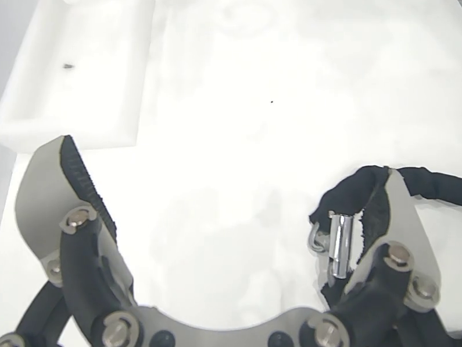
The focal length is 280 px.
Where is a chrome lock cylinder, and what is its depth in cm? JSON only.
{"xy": [340, 244], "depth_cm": 22.6}
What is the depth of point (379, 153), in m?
0.286
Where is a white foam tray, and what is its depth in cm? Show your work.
Position in the image: (72, 81)
Opposite edges: (18, 53), (145, 72)
Apparent size = √((145 − 18)² + (72 − 53)²) = 128 px
Real size ≈ 16.3 cm
Distance from the camera = focal length × real size / apparent size = 280 × 16.3 / 128 = 35.7 cm
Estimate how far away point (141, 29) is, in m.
0.379
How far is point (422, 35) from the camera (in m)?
0.339
